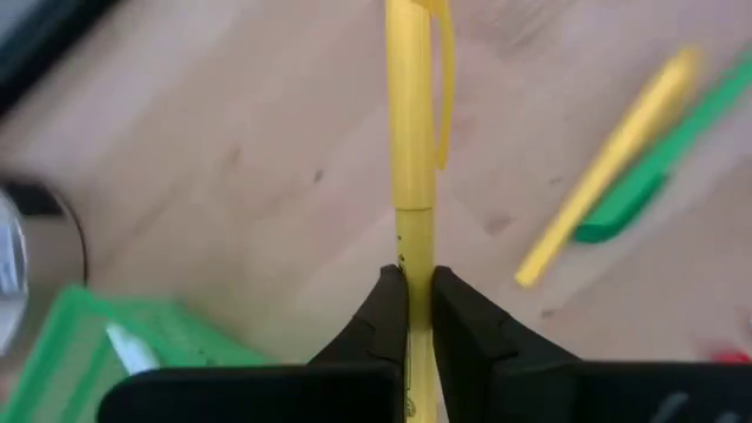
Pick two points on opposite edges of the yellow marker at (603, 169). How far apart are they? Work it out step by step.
Physical span ~ 13.3 cm
Endpoints: (520, 266), (698, 59)
Span in pixels = sqrt((698 - 520)**2 + (266 - 59)**2) = 273 px
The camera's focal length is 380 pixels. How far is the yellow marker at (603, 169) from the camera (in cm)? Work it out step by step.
Distance = focal length * physical span / span in pixels = 380 * 13.3 / 273 = 18.5 cm
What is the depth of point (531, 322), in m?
0.19
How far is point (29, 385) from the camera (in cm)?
17.5
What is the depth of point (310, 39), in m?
0.22
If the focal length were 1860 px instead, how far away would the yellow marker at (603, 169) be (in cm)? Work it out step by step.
Distance = focal length * physical span / span in pixels = 1860 * 13.3 / 273 = 90.6 cm
